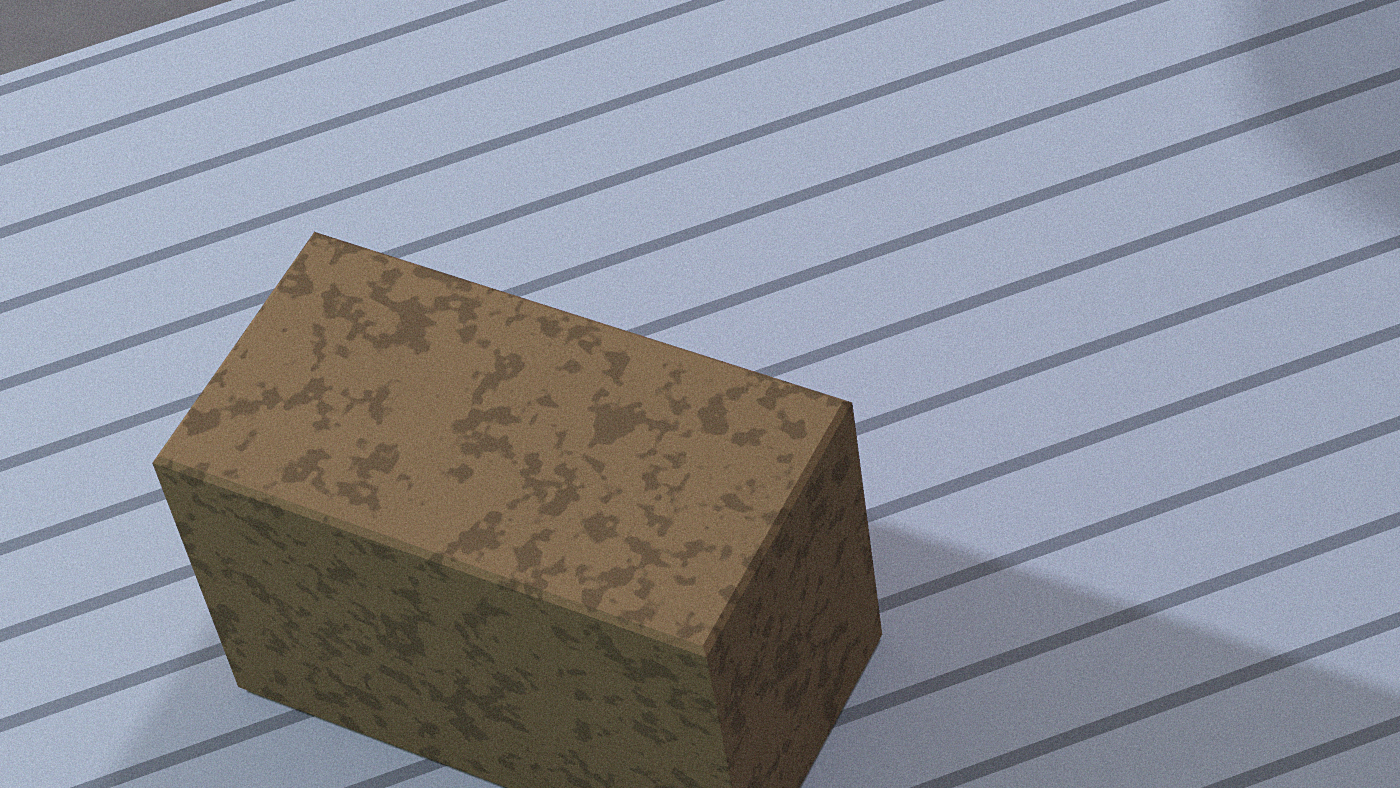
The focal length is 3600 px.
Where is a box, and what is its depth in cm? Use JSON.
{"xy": [524, 534], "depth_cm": 42.6}
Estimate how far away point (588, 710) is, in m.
0.44
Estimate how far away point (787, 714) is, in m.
0.45
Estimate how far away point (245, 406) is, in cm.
44.3
